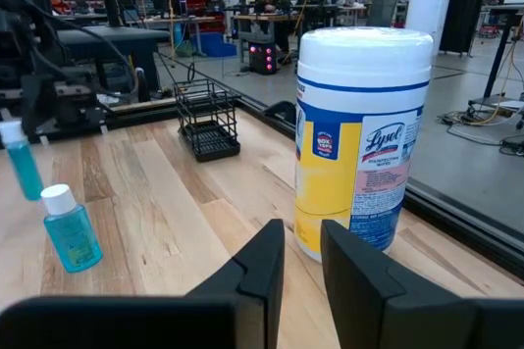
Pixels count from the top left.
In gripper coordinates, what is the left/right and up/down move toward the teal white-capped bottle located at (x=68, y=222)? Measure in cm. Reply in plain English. It's 20 centimeters left and 9 centimeters down.
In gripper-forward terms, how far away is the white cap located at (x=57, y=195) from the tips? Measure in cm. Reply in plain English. Still 16 centimeters.
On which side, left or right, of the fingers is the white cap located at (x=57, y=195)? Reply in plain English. Left for the white cap located at (x=57, y=195).
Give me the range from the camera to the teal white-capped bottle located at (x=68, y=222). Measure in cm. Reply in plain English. Close to 29 centimeters.
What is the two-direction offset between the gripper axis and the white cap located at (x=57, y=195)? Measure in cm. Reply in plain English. You'd move 20 centimeters left and 6 centimeters down.
